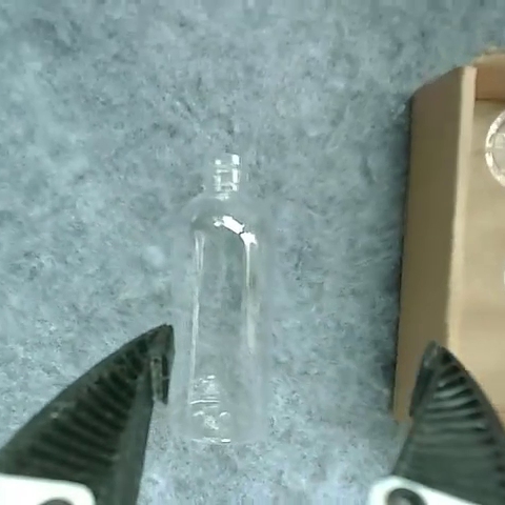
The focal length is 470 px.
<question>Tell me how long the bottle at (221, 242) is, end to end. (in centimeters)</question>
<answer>I'd say 13.2 cm.</answer>
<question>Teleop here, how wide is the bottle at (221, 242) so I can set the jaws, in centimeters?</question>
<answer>4.3 cm, roughly.</answer>
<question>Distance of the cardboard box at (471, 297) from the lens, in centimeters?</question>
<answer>I'd say 22.4 cm.</answer>
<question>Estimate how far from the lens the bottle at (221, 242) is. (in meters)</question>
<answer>Roughly 0.212 m from the viewpoint.</answer>
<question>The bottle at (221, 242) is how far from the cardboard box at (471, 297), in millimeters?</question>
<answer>It's about 121 mm.</answer>
